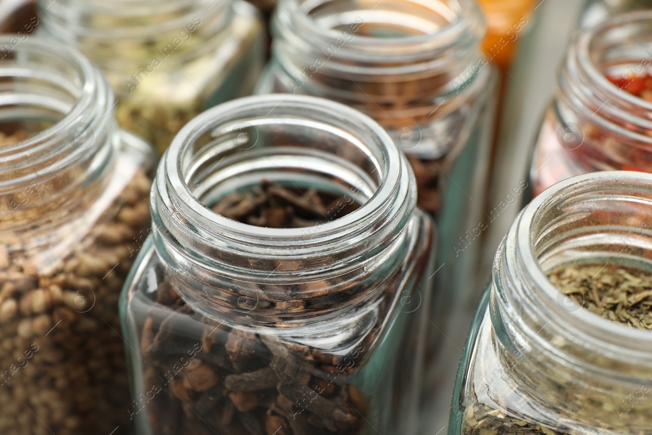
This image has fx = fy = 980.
Hey, which is nearer the camera, the threaded jar neck at x=281, y=251 or the surface at x=379, y=55?
threaded jar neck at x=281, y=251
Is the surface at x=221, y=16 more than 0.52 m from where the picture was taken?
no
What depth would a depth sensor at the camera report for the surface at x=96, y=372, in m?
0.189
Tell me the distance from the viewpoint to the surface at x=91, y=212. Use m.
0.183
Length of the straight line joining the threaded jar neck at x=281, y=251 and the surface at x=96, y=372, in m?
0.061
